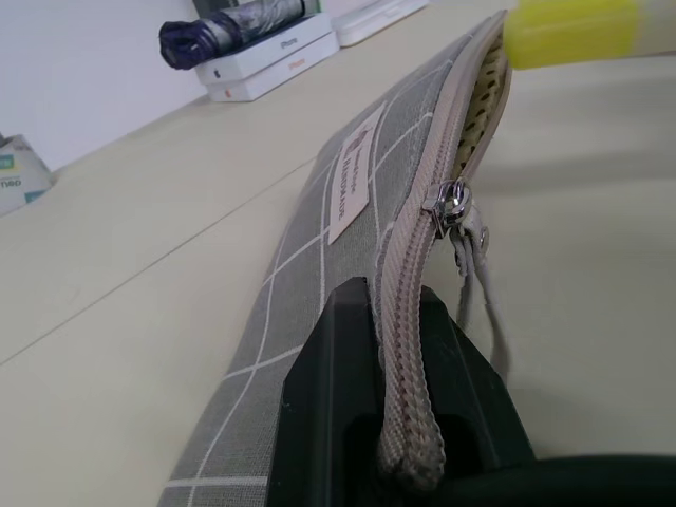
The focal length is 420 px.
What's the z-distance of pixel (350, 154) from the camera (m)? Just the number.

0.155

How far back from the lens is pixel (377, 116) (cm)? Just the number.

15.1

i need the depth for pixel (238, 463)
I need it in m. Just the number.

0.097

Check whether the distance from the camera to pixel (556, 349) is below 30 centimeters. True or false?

True

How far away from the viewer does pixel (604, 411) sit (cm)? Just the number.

11.1

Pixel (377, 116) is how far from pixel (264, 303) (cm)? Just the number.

8.2

